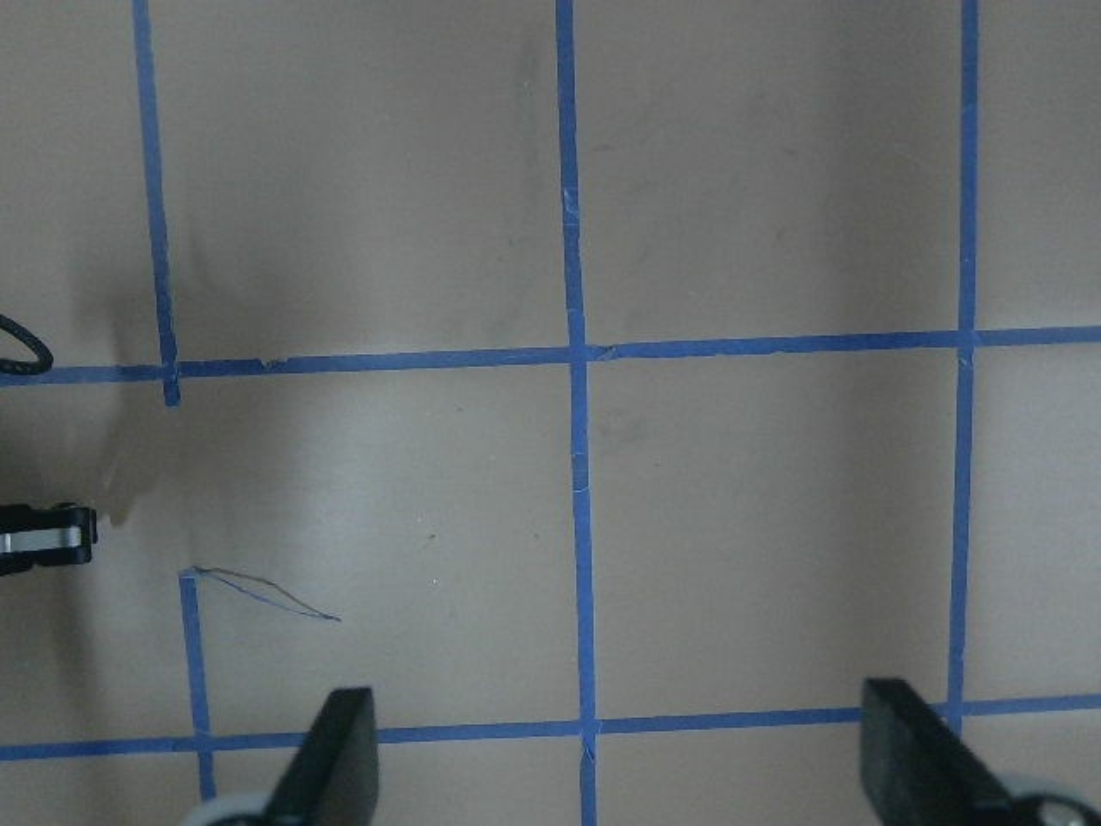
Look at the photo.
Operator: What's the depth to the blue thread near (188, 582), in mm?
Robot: Roughly 494 mm
